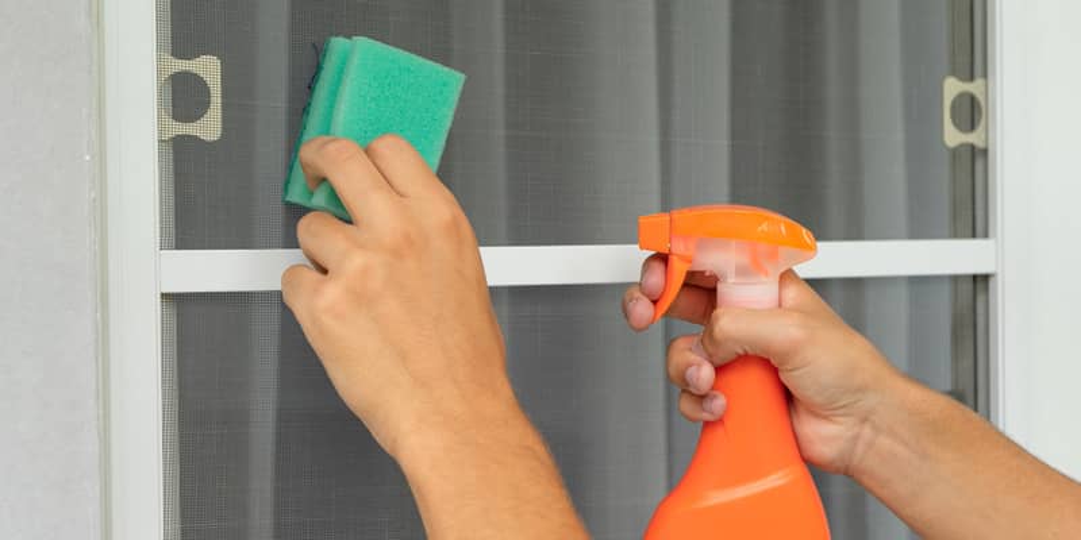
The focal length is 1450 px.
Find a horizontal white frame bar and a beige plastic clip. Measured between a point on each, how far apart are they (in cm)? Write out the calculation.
Horizontal white frame bar: at (587, 266), depth: about 84.2 cm
Beige plastic clip: at (212, 110), depth: about 79.1 cm
Offset across the image: about 22.2 cm
Depth offset = 84.2 - 79.1 = 5.1 cm
Straight-line distance = sqrt(offset across the image^2 + depth offset^2) = sqrt(22.2^2 + 5.1^2) = 22.8 cm
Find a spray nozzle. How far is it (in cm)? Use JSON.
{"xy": [723, 245], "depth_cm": 71.2}
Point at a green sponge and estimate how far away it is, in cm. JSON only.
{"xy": [373, 107], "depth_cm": 72.1}
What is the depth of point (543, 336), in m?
0.845
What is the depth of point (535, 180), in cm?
84.0
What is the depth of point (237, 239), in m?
0.794
